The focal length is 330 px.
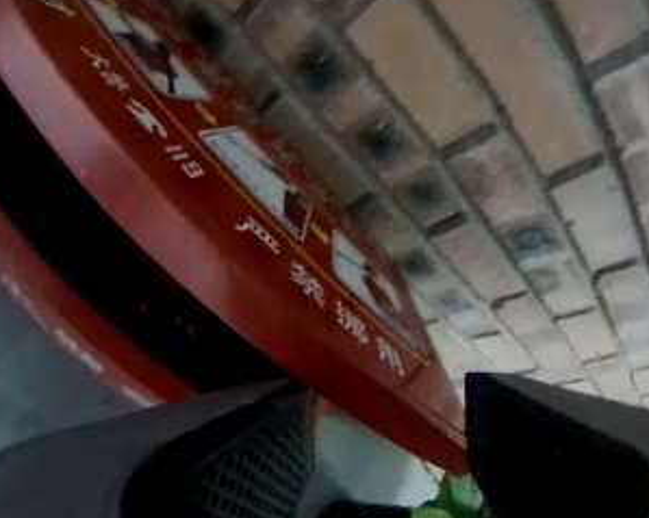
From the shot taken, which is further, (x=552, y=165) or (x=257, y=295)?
(x=552, y=165)

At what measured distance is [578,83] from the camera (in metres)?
0.15

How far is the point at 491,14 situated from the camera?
14.5 cm

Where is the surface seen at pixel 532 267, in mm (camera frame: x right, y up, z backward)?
(201, -12, -277)

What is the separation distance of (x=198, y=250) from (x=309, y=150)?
0.719 ft

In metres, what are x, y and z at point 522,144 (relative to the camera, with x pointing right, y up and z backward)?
(0.140, 0.082, -0.197)

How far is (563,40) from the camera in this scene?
13.5cm

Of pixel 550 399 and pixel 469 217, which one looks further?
pixel 469 217

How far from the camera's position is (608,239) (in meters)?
0.22

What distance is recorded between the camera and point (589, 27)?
0.12m

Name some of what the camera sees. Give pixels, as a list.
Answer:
- red fire extinguisher box (24,196)

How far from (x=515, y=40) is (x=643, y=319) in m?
0.34

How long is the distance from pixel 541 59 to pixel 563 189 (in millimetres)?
106

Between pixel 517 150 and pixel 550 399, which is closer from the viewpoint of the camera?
pixel 550 399

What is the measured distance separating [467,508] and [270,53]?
69.0 cm

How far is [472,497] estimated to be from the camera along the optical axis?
464 millimetres

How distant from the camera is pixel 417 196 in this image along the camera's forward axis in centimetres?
27.1

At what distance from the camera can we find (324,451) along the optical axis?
0.83 m
